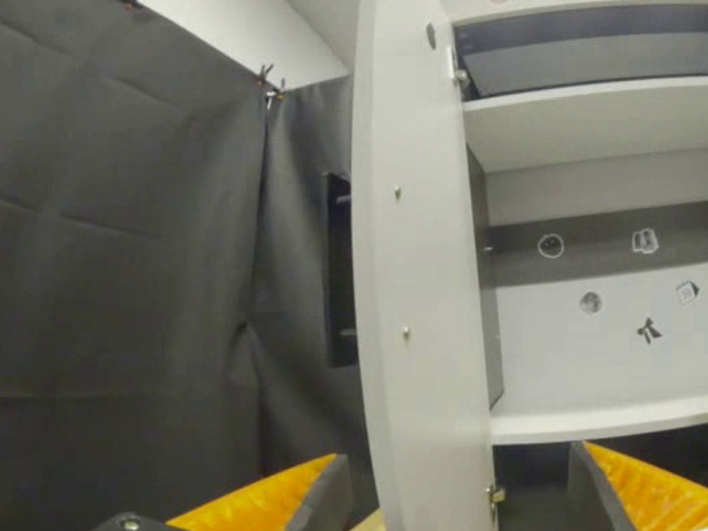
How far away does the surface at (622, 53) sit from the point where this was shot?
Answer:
Roughly 0.500 m.
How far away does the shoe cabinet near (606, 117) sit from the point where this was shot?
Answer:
Roughly 0.451 m.
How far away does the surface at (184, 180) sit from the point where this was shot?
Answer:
Roughly 0.985 m.
